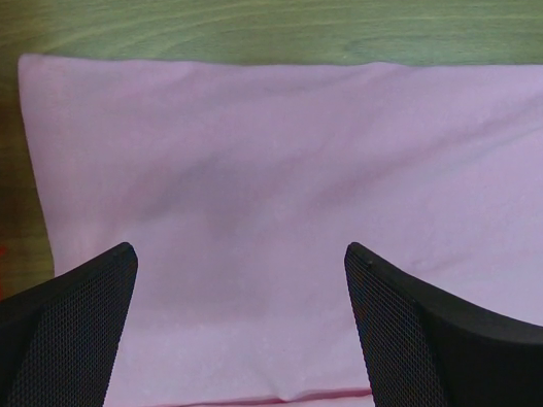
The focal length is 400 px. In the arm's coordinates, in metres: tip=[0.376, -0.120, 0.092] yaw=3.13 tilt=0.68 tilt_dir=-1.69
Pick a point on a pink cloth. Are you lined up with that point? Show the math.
Pink cloth: at (239, 175)
Going straight down, the gripper lands at: (231, 209)
Gap right in the picture ≈ 0.005 m
Gap up in the picture ≈ 0.019 m
Picture right, in the arm's axes = (cos(yaw), sin(yaw)) = (cos(3.13), sin(3.13)) = (-1.000, 0.012)
Picture up, in the arm's axes = (-sin(yaw), cos(yaw)) = (-0.012, -1.000)
Move = gap right × picture right + gap up × picture up = 0.005 × (-1.000, 0.012) + 0.019 × (-0.012, -1.000) = (-0.005, -0.019) m
Goal = tip + move = (0.376, -0.120) + (-0.005, -0.019) = (0.371, -0.139) m
Length of the move = √((-0.005)² + (-0.019)²) = 0.01965 m
Lined up (within 0.02 m)? 0.01965 < 0.02, so yes
